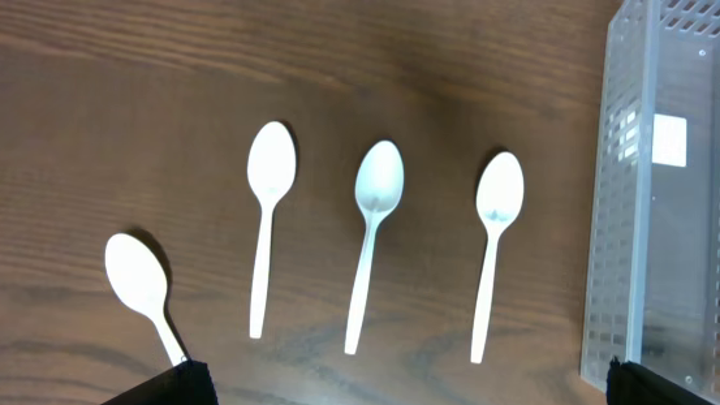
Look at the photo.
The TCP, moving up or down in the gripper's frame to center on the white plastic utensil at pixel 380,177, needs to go 3.4 cm down.
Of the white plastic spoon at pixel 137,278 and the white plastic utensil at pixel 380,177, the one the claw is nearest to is the white plastic utensil.
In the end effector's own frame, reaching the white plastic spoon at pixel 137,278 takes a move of 20.2 cm left, 9.6 cm down and 19.8 cm forward.
